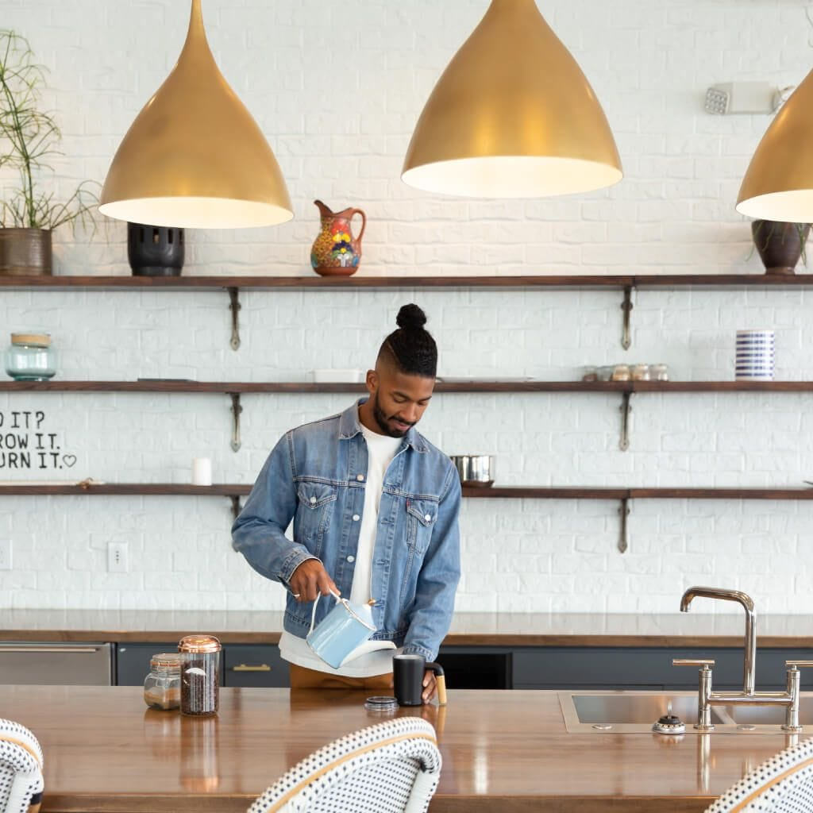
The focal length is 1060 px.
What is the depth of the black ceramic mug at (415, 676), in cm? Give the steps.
Opposite edges: (392, 680), (445, 680)
Actual size ≈ 10.6 cm
Size in the image = 445 − 392 = 53 px
Depth = focal length × actual size / size in the image = 1060 × 10.6 / 53 = 212.0 cm
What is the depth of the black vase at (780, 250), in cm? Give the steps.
Opposite edges: (751, 231), (810, 231)
Actual size ≈ 21.5 cm
Size in the image = 810 − 751 = 59 px
Depth = focal length × actual size / size in the image = 1060 × 21.5 / 59 = 386.3 cm
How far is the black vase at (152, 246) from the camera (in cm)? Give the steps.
Opposite edges: (127, 250), (185, 250)
Actual size ≈ 21.4 cm
Size in the image = 185 − 127 = 58 px
Depth = focal length × actual size / size in the image = 1060 × 21.4 / 58 = 391.1 cm
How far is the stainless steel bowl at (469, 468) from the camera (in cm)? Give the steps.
Opposite edges: (450, 458), (493, 458)
Actual size ≈ 15.4 cm
Size in the image = 493 − 450 = 43 px
Depth = focal length × actual size / size in the image = 1060 × 15.4 / 43 = 379.6 cm
